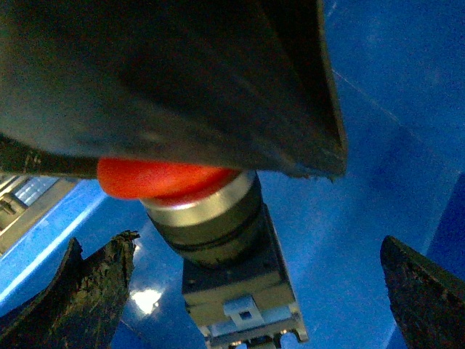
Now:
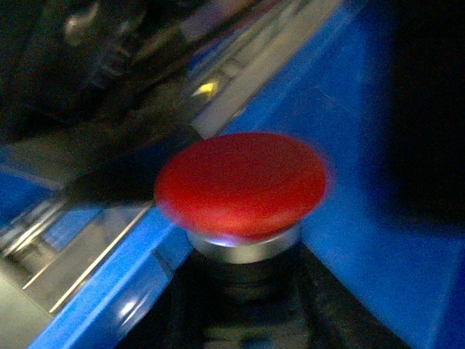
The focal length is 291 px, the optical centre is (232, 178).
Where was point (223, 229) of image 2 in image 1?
moved
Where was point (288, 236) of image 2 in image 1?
on the gripper
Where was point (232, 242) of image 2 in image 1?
moved
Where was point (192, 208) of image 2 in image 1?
moved
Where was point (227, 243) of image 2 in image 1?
moved
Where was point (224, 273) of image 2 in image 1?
on the gripper
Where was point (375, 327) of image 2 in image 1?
on the gripper
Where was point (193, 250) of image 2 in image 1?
on the gripper
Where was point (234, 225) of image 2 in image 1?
moved
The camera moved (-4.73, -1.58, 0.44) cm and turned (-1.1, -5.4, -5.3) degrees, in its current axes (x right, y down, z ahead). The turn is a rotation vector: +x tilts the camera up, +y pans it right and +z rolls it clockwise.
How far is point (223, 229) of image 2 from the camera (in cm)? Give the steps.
In image 1: it moved, so can't triangulate
Depth by eye ~ 6.2 cm
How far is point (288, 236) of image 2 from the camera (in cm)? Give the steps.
In image 1: it moves with the camera, so can't triangulate
Depth by eye ~ 7.2 cm
